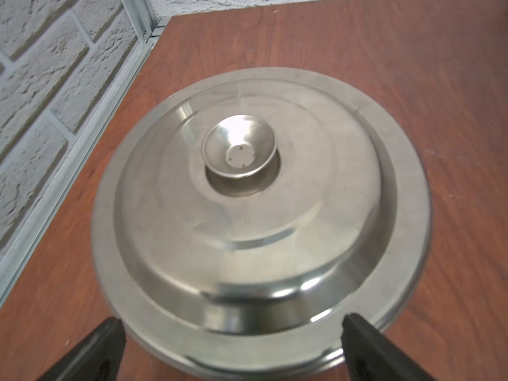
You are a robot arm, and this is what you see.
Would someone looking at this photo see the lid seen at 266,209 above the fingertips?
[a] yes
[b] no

a

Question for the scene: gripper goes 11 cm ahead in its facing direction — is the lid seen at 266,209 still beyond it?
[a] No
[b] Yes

a

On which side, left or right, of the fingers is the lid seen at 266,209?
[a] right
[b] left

a

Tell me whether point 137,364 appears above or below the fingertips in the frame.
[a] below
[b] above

a

